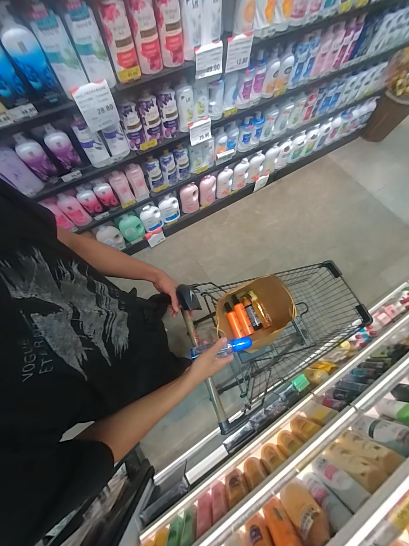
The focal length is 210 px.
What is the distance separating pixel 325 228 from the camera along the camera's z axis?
196.2 centimetres

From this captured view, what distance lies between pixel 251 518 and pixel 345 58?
2.583m

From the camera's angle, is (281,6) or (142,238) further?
(142,238)

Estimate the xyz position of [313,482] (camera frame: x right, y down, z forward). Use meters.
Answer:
(0.306, 0.586, 0.597)

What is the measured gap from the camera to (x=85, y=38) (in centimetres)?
74.4

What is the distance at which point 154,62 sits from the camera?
2.980 feet

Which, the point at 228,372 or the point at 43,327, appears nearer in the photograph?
the point at 43,327

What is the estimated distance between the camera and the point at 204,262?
1828mm

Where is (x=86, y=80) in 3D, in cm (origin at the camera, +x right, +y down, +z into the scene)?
(-47.5, -77.6, 84.1)

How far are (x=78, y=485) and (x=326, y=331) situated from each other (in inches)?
45.03

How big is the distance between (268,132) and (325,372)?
1.717 m

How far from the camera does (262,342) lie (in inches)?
33.34

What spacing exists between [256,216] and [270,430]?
1612 millimetres

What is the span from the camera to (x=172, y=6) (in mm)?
800

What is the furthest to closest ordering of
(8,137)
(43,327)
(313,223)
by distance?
1. (313,223)
2. (8,137)
3. (43,327)

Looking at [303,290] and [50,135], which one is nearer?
[50,135]

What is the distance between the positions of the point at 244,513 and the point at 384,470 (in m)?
0.393

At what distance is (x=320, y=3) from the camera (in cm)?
111.8

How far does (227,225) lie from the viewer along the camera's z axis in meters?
1.905

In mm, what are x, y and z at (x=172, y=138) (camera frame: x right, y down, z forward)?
(-184, -775, 1197)

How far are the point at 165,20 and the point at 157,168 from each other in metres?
0.642

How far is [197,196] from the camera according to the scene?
1.706m

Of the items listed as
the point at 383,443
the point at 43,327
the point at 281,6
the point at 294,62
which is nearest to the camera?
the point at 43,327
